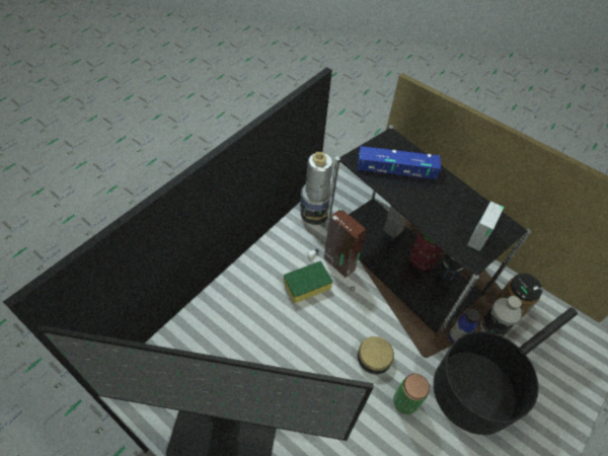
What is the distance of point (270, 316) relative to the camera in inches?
48.69

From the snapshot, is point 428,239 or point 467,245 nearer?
point 467,245

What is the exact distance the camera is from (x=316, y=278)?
1266mm

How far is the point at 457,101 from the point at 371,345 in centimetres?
81.4

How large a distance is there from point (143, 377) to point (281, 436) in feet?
1.242

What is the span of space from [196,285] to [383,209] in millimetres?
595

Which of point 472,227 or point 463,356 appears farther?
point 463,356

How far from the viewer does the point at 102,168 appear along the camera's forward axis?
2.659 meters

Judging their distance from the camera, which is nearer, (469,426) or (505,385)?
(469,426)

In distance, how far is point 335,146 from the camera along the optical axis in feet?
9.367

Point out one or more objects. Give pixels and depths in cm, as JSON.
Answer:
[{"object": "box", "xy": [398, 162], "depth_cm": 112.6}, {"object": "can", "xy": [318, 178], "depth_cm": 126.3}, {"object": "jar", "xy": [411, 393], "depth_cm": 102.9}]

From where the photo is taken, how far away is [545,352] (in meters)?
1.218

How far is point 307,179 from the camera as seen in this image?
1.296 meters

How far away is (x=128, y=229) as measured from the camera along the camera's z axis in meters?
1.023

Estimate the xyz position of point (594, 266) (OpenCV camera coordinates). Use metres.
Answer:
(0.917, 0.120, 1.539)

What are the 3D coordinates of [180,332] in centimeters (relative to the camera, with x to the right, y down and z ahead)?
(-30.3, 25.8, 119.9)

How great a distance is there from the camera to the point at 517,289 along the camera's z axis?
119.5 cm

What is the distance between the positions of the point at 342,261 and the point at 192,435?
21.40 inches
